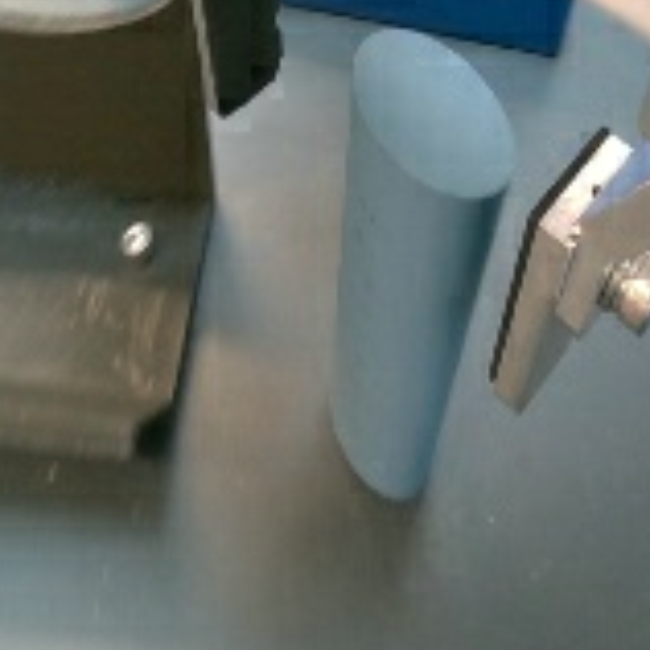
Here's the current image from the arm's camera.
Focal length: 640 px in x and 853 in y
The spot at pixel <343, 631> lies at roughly 182 millimeters from the camera.
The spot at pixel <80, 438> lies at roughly 166 millimeters from the camera.
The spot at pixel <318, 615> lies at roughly 184 millimeters from the camera.
